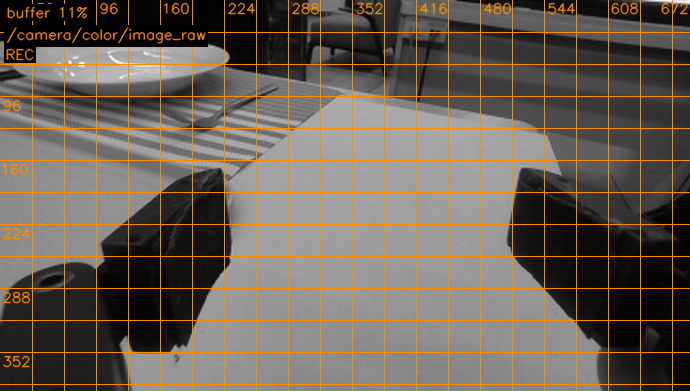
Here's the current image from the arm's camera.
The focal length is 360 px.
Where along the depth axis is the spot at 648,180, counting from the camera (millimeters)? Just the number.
1509

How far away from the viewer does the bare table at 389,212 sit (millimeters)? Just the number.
242

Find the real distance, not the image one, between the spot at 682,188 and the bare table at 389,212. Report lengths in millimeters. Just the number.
1595

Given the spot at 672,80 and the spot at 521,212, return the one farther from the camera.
spot at 672,80

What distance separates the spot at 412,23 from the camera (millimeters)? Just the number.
1396

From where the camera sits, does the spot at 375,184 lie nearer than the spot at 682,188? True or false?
true

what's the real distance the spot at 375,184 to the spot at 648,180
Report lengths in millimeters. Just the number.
1783

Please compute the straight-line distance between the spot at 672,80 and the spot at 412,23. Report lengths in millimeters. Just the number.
911

